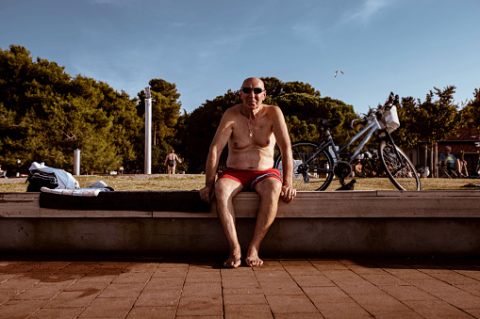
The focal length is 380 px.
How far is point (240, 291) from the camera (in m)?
2.566
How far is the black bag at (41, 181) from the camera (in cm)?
438.7
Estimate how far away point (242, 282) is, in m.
2.789
